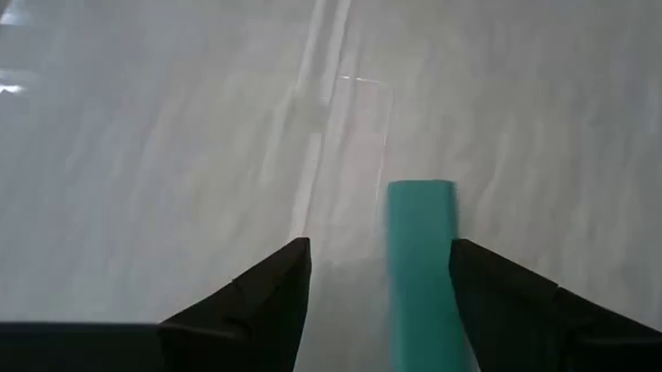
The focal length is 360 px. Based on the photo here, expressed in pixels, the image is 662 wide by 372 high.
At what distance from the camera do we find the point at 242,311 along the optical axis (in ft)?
0.209

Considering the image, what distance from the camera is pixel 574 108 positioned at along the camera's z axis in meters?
0.152

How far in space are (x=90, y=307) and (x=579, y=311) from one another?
163 millimetres

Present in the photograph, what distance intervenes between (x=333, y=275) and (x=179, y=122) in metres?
0.097

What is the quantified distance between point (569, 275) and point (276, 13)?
0.171 m

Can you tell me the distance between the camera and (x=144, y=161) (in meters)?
0.160

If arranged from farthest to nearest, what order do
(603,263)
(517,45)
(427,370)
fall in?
(517,45) > (603,263) > (427,370)

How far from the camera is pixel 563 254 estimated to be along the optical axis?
136mm

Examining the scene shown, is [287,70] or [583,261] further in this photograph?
[287,70]

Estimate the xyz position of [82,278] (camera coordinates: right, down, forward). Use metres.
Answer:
(-0.101, 0.038, 0.146)

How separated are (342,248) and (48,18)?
0.621ft

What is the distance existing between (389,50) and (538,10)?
73 mm

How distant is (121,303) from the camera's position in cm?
14.2

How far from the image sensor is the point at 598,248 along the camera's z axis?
135mm

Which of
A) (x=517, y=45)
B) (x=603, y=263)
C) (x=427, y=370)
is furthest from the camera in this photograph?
(x=517, y=45)

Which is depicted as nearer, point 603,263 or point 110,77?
point 603,263

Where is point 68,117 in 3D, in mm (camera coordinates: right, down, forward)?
(-121, -32, 169)

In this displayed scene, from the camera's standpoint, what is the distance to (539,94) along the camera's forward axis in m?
0.155

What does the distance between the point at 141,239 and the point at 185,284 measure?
0.027 meters

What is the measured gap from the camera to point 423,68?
163 mm

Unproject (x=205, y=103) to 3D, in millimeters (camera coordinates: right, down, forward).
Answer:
(-57, -37, 166)

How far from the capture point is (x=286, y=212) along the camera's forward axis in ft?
0.487
